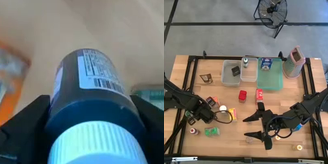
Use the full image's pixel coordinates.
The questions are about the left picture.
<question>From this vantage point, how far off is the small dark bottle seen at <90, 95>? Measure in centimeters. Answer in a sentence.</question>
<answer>The small dark bottle seen at <90, 95> lies at roughly 8.2 cm from the camera.</answer>
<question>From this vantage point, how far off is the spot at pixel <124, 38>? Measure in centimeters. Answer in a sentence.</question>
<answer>The spot at pixel <124, 38> lies at roughly 24.0 cm from the camera.</answer>
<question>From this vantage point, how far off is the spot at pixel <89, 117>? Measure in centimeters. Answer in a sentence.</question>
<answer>The spot at pixel <89, 117> lies at roughly 7.9 cm from the camera.</answer>
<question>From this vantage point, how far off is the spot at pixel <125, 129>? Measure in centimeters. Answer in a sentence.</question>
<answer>The spot at pixel <125, 129> lies at roughly 7.4 cm from the camera.</answer>
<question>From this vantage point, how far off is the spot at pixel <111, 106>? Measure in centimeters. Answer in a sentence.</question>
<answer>The spot at pixel <111, 106> lies at roughly 7.8 cm from the camera.</answer>
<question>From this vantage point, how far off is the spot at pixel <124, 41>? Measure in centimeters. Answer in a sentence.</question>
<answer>The spot at pixel <124, 41> lies at roughly 24.1 cm from the camera.</answer>
